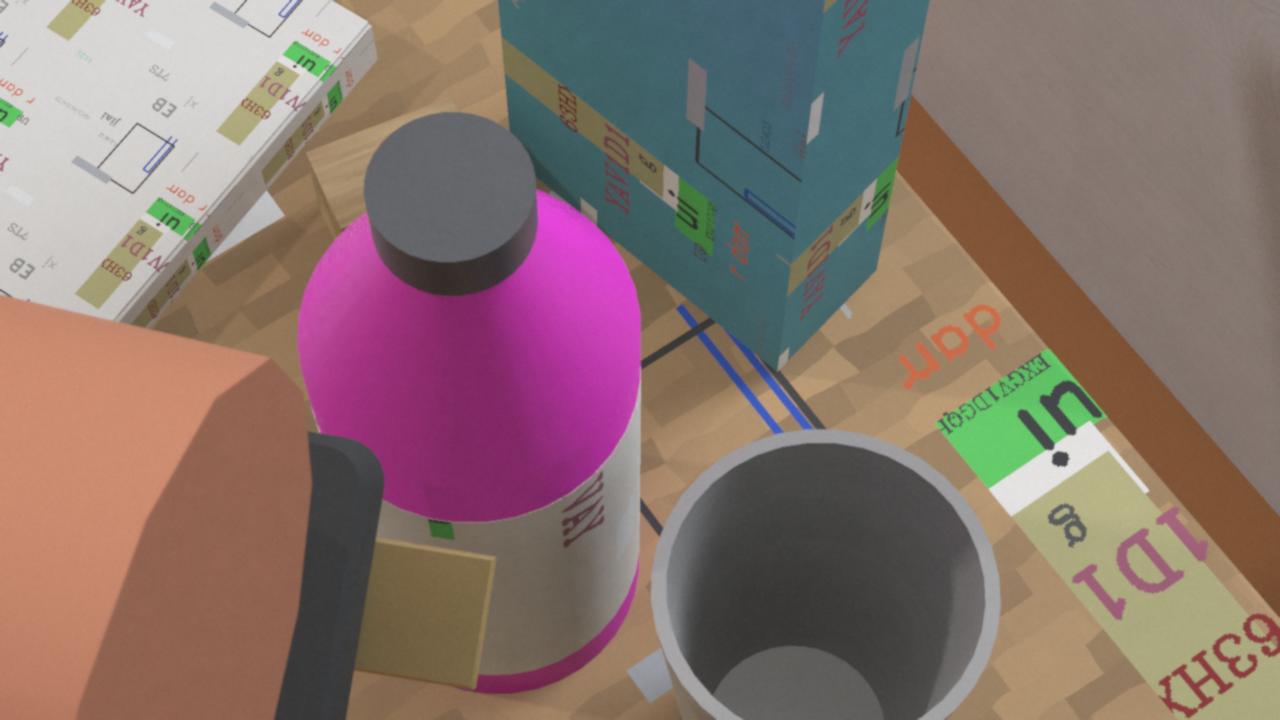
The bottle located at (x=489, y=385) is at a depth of 446 millimetres.
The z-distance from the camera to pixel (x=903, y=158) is 1433 millimetres.
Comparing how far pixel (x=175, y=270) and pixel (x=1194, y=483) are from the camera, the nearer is pixel (x=175, y=270).
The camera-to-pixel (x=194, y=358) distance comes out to 227 millimetres.
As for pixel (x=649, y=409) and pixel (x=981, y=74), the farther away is pixel (x=981, y=74).
